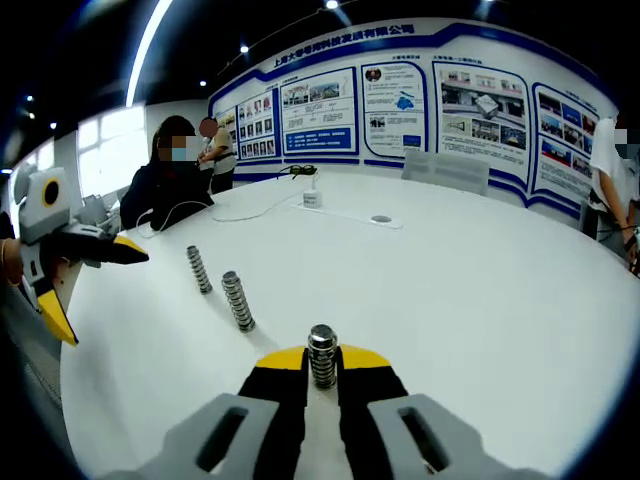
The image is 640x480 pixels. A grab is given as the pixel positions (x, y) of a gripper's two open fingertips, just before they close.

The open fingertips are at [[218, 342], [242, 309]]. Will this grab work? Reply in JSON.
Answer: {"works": false, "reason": "finger_hits_object"}

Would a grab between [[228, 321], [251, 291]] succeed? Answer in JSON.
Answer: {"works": true}

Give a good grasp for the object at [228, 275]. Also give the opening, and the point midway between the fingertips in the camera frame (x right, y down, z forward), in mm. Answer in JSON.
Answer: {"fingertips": [[218, 311], [258, 298]], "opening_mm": 38, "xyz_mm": [-72, 48, 162]}

